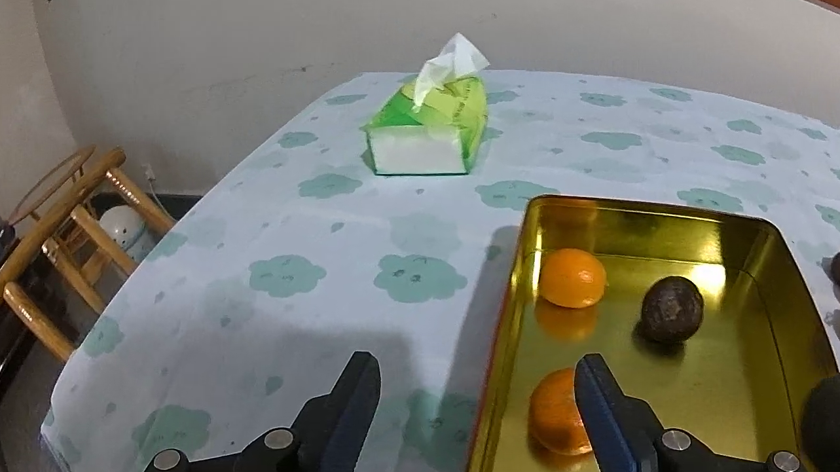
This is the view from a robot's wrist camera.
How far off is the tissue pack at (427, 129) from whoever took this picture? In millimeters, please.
346 millimeters
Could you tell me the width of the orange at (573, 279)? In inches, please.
1.6 inches
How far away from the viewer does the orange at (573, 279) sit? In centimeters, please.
22.8 centimeters
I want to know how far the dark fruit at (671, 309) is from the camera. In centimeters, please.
20.8 centimeters
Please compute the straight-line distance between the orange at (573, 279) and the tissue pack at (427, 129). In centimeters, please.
19.9 centimeters
